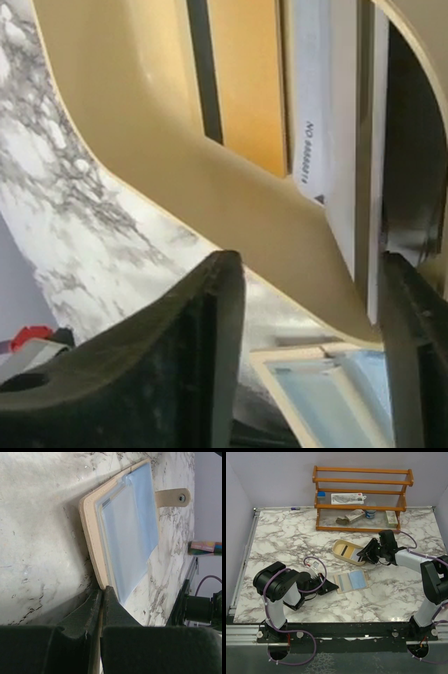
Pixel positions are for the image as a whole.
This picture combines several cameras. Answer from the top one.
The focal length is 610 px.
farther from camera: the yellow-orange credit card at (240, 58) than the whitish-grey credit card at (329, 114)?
yes
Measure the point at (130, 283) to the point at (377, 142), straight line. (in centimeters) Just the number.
32.9
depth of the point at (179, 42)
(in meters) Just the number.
0.234
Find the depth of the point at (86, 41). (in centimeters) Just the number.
25.1
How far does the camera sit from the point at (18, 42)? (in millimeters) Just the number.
407
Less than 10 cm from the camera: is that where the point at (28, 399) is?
yes
